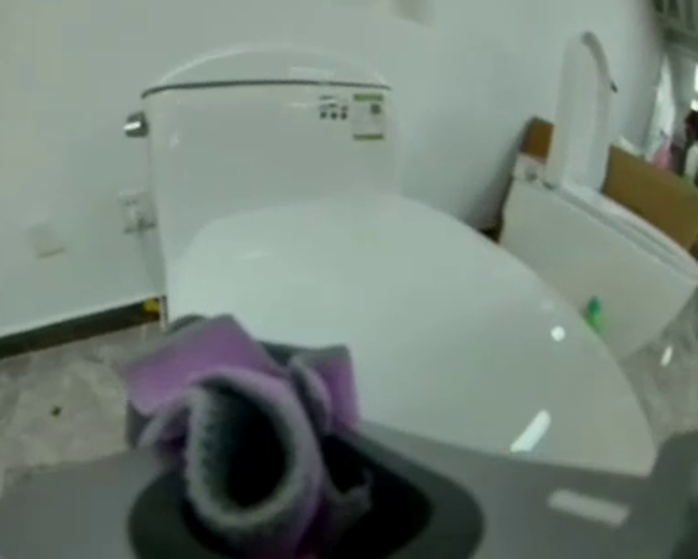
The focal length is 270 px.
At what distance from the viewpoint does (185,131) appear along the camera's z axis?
0.891 feet

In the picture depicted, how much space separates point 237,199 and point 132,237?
1.438 ft

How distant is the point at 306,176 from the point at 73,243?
0.615 m

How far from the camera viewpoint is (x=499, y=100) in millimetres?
903

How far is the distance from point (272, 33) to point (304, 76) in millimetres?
302

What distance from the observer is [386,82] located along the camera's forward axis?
0.384m

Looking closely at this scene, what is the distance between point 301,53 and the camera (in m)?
0.312

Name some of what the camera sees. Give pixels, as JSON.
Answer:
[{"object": "cloth", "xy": [239, 420]}, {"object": "lid", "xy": [418, 321]}]

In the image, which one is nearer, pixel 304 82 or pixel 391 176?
pixel 304 82

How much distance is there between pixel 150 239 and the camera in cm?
57.2

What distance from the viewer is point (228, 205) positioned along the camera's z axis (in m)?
0.332

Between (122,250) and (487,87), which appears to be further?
(487,87)

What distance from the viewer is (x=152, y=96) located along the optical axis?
0.237m

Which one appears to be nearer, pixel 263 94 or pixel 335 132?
pixel 263 94

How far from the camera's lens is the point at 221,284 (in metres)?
0.199

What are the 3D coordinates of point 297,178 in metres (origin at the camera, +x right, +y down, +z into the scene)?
(-0.071, -0.148, 0.375)

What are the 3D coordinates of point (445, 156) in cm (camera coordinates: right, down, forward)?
(35.4, -43.4, 92.7)

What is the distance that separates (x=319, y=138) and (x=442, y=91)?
2.130ft
